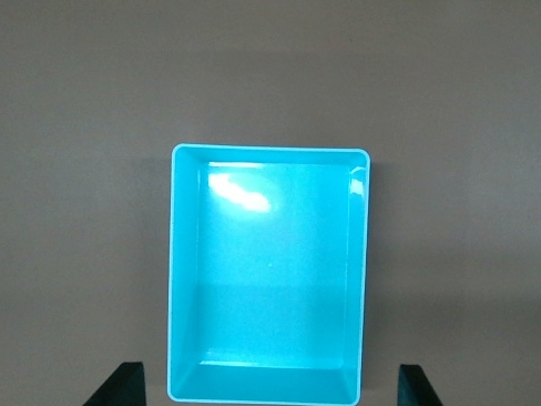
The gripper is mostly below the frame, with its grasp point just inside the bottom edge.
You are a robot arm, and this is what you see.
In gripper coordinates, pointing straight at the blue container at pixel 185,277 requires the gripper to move down.
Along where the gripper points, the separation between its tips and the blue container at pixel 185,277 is 16.3 in.
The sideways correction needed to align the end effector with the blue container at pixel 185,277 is 5.6 in to the left.
